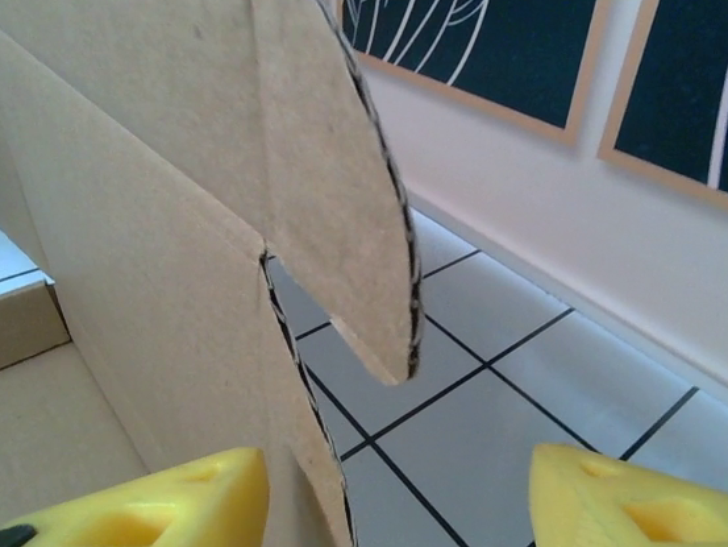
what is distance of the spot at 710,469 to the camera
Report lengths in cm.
Looks like 28.5 centimeters.
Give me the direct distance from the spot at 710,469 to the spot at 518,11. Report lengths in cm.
34.3 centimeters or so.
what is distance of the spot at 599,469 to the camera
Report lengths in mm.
Around 76 millimeters.
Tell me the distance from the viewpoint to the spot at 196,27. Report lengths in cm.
Close to 7.7 centimeters.
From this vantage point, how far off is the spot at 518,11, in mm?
Around 396 millimeters.
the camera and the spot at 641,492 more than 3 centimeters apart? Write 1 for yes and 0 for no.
1
